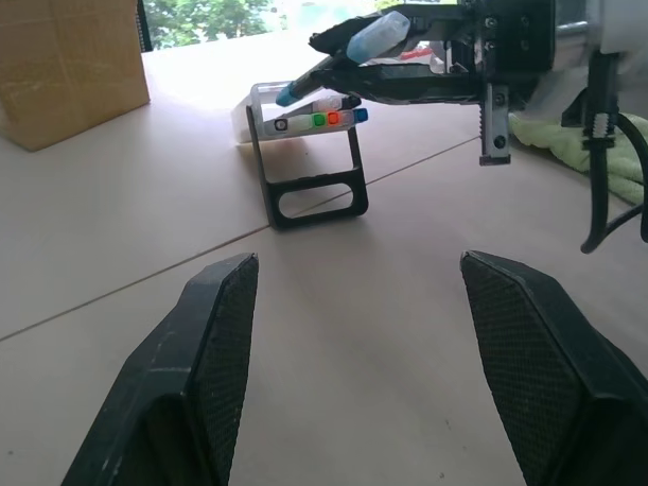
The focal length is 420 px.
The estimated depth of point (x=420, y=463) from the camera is 18.7 cm.
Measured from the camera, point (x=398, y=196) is 34.9 cm away.
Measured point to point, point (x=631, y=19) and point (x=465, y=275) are 16.6 cm apart.
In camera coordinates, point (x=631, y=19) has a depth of 18.1 cm.
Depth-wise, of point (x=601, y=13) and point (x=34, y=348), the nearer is point (x=601, y=13).
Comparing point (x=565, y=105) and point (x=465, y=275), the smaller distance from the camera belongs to point (x=465, y=275).
